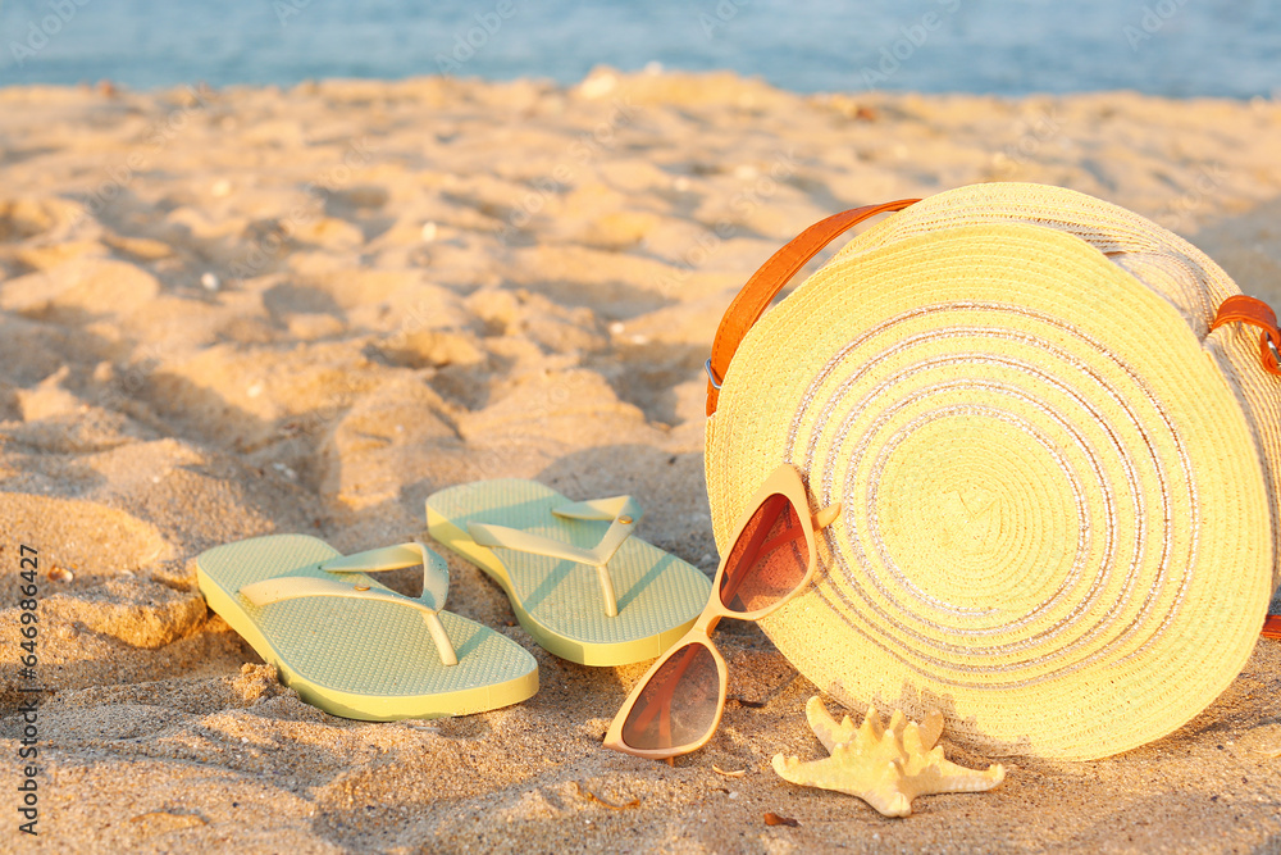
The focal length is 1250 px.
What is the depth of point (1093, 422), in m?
0.526
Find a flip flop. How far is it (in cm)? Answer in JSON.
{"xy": [363, 630], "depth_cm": 66.4}
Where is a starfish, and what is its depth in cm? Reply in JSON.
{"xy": [881, 760], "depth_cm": 53.2}
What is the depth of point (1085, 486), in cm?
53.4
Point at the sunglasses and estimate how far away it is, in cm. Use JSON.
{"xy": [735, 595], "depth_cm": 59.3}
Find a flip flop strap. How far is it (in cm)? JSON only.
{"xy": [370, 592], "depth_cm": 62.4}
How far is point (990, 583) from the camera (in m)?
0.558
